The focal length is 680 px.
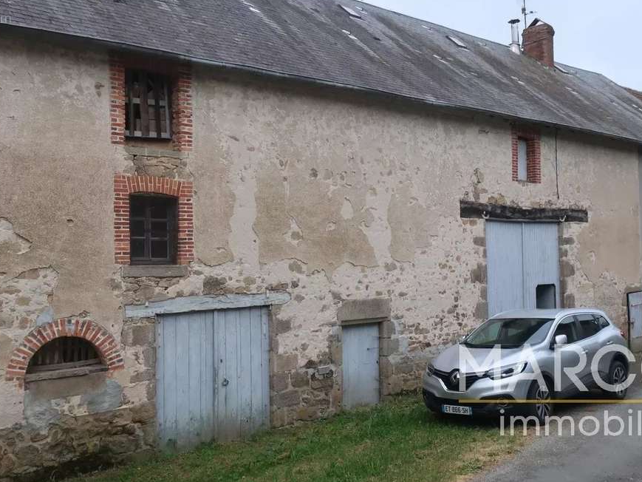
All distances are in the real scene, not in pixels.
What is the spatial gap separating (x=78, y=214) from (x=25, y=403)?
2.29 metres

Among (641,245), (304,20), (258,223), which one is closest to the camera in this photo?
(258,223)

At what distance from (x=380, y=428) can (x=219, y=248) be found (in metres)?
3.37

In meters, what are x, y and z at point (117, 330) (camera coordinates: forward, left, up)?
(8.57, 2.57, -1.13)

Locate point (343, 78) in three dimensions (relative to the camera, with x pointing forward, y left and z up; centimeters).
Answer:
(1086, -37, 259)

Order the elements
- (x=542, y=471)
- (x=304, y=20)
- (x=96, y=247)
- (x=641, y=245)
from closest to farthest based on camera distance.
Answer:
(x=542, y=471) → (x=96, y=247) → (x=304, y=20) → (x=641, y=245)

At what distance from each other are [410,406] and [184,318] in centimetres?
391

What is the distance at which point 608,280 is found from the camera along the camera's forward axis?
16.0 meters

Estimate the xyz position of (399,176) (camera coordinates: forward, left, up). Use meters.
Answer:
(11.83, -1.36, 1.13)

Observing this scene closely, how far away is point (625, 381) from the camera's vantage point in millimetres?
10652

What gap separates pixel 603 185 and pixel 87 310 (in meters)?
12.4

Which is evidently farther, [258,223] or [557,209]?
[557,209]

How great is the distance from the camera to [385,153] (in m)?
11.6

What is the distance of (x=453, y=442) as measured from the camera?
8384 millimetres

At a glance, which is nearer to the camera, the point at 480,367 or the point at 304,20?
the point at 480,367

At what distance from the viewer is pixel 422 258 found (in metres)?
12.1

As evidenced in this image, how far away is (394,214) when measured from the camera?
38.5ft

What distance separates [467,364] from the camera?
29.8 ft

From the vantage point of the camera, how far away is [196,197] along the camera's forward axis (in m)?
9.31

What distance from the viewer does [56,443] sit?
8.04 metres

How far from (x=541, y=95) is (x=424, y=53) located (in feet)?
10.2

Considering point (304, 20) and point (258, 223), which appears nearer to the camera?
point (258, 223)

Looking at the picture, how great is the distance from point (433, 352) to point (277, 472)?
5.06m
